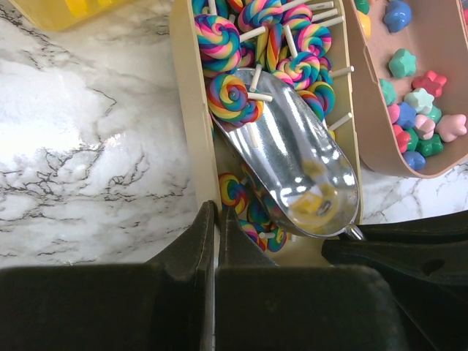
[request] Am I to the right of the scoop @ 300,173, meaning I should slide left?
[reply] no
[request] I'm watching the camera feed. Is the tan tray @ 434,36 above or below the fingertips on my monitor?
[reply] above
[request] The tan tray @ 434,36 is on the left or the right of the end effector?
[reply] right
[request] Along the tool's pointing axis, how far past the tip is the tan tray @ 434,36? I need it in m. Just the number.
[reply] 0.156
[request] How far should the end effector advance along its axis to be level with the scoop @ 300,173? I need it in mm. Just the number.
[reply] 19
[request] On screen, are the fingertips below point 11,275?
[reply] no
